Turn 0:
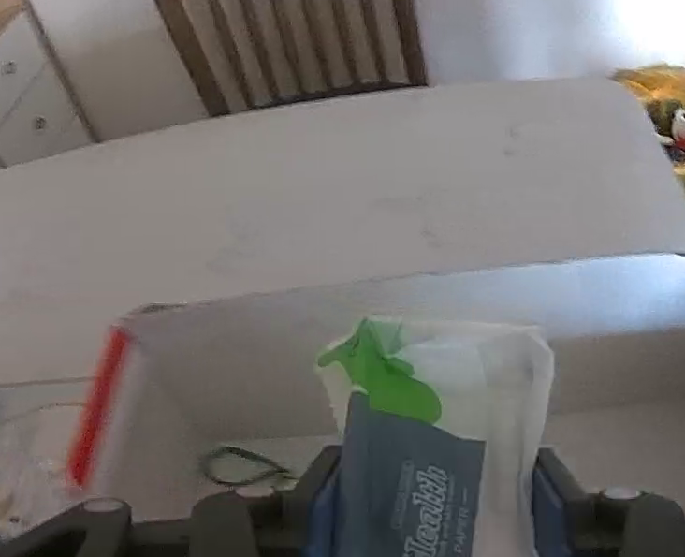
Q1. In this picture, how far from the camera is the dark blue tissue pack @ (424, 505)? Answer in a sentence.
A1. From the viewpoint of this photo, the dark blue tissue pack @ (424, 505) is 122 mm away.

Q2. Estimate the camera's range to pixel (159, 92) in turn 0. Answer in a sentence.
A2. The z-distance from the camera to pixel (159, 92) in turn 0 is 1407 mm.

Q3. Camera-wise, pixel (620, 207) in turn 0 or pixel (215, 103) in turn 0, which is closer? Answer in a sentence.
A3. Looking at pixel (620, 207) in turn 0 and pixel (215, 103) in turn 0, what sits nearer the lens is pixel (620, 207) in turn 0.

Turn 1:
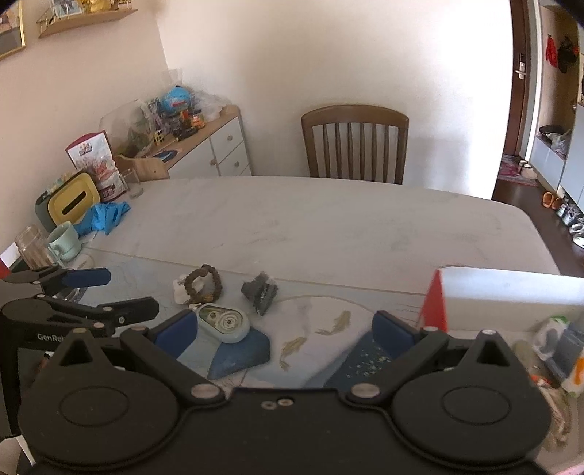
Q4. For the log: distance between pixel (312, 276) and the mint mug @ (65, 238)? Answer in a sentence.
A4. The distance separating pixel (312, 276) and the mint mug @ (65, 238) is roughly 588 mm.

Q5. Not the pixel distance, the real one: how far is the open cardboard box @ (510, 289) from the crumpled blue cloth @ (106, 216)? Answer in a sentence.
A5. The actual distance between the open cardboard box @ (510, 289) and the crumpled blue cloth @ (106, 216) is close to 823 mm.

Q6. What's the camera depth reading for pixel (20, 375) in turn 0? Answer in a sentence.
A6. The distance between the camera and pixel (20, 375) in turn 0 comes out to 494 mm.

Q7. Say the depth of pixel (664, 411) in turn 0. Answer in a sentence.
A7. The distance between the lens and pixel (664, 411) in turn 0 is 325 mm.

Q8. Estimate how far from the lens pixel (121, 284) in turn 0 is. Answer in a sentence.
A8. Relative to the camera, pixel (121, 284) in turn 0 sits at a depth of 529 mm.

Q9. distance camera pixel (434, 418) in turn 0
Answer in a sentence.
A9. Seen from the camera, pixel (434, 418) in turn 0 lies at a depth of 134 mm.

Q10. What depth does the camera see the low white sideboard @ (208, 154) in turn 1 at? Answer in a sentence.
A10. The low white sideboard @ (208, 154) in turn 1 lies at roughly 987 mm from the camera.

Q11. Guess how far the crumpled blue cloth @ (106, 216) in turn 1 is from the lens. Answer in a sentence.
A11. The crumpled blue cloth @ (106, 216) in turn 1 appears at a camera distance of 595 mm.

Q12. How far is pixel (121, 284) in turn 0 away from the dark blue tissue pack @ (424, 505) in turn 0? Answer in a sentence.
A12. The straight-line distance between pixel (121, 284) in turn 0 and the dark blue tissue pack @ (424, 505) in turn 0 is 450 mm.

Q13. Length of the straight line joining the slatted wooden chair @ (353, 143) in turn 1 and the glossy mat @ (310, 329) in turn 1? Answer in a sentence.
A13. The slatted wooden chair @ (353, 143) in turn 1 and the glossy mat @ (310, 329) in turn 1 sit about 993 mm from each other.

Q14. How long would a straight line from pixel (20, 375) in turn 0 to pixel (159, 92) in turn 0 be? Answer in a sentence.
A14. A straight line from pixel (20, 375) in turn 0 to pixel (159, 92) in turn 0 would be 1033 mm long.

